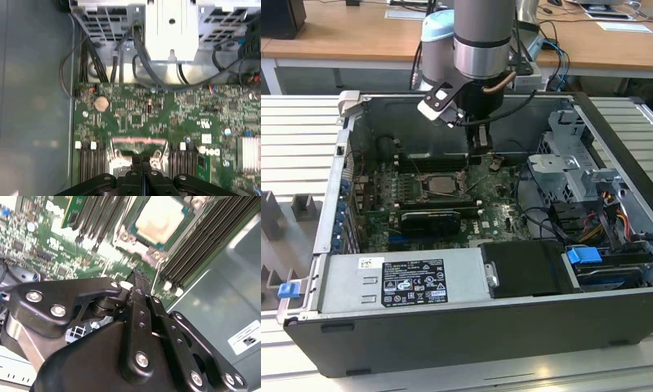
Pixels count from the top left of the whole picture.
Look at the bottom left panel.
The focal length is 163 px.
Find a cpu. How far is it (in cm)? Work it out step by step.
Location: (160, 218)
Endpoints: (143, 208), (175, 229)
Size in the image = √((175 − 143)² + (229 − 208)²) = 38 px
Real size ≈ 4.3 cm
Depth = focal length × real size ÷ size in the image = 163 × 4.3 ÷ 38 = 18.4 cm
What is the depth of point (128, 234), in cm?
18.6
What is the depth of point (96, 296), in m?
0.098
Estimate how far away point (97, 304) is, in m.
0.108
